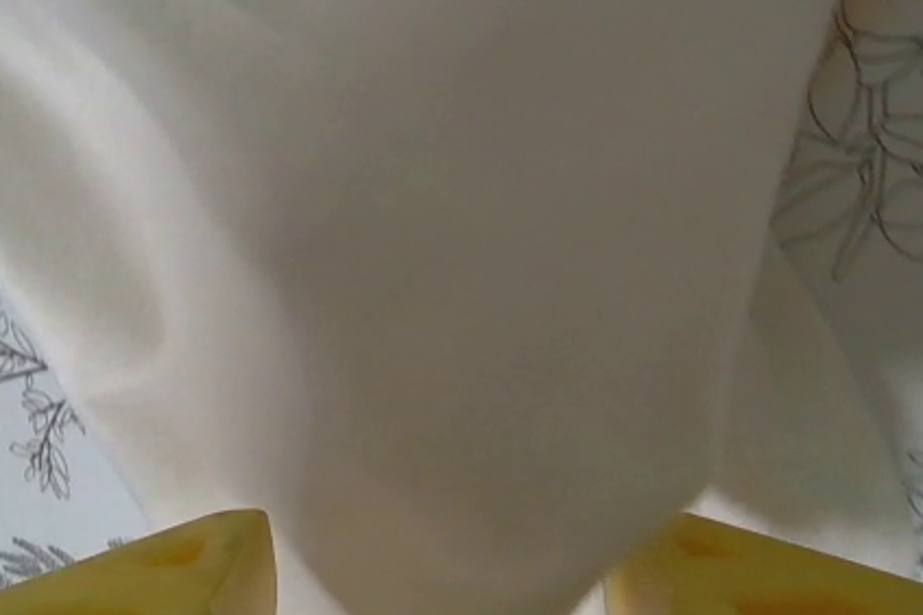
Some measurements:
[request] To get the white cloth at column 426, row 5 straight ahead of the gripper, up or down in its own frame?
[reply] up
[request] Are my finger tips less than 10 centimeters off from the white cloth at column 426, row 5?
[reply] yes
